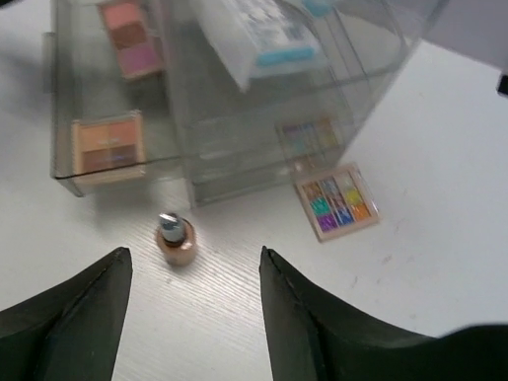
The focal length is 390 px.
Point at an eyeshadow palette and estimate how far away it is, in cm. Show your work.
Location: (339, 206)
Edges: (326, 172), (349, 232)
Size in the image = √((349 − 326)² + (232 − 172)²) = 64 px
Real size ≈ 7.1 cm
Distance from the camera = focal length × real size ÷ size in the image = 390 × 7.1 ÷ 64 = 43.3 cm
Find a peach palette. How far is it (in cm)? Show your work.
Location: (139, 60)
Edges: (111, 44), (147, 31)
Size in the image = √((147 − 111)² + (44 − 31)²) = 38 px
Real size ≈ 4.0 cm
Distance from the camera = focal length × real size ÷ size in the image = 390 × 4.0 ÷ 38 = 41.1 cm
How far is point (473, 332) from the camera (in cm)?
3.5
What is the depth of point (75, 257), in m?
0.402
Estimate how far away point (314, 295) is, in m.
0.098
